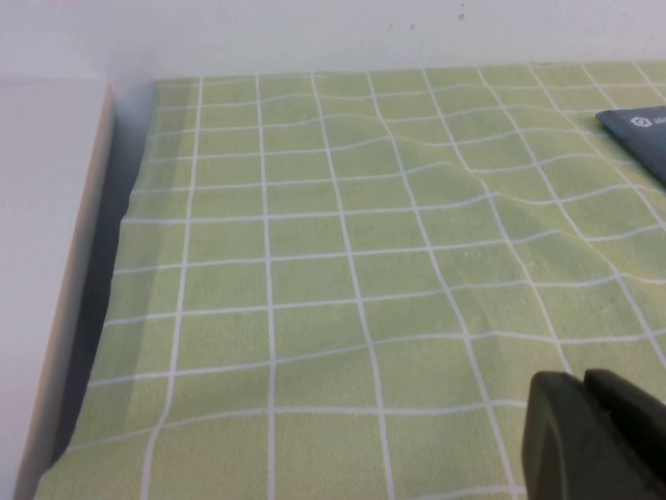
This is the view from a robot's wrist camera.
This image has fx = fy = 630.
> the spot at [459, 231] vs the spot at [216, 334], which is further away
My answer is the spot at [459, 231].
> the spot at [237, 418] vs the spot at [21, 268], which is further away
My answer is the spot at [21, 268].
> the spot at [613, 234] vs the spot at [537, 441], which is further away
My answer is the spot at [613, 234].
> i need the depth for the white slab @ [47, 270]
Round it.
It's roughly 38cm from the lens.
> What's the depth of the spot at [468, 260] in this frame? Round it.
38cm or so.
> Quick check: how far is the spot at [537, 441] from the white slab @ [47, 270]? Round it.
~35cm
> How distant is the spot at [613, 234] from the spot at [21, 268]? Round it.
Looks like 37cm.
